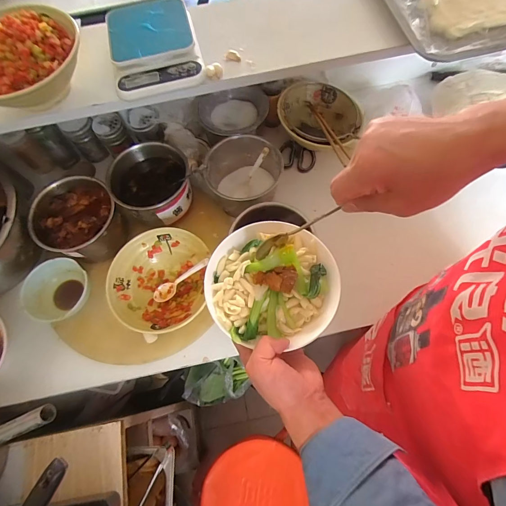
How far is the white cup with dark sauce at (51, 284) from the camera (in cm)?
58.9
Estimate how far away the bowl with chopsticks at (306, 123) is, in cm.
72.1
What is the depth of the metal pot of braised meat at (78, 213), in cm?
60.8
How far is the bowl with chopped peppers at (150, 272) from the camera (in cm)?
58.0
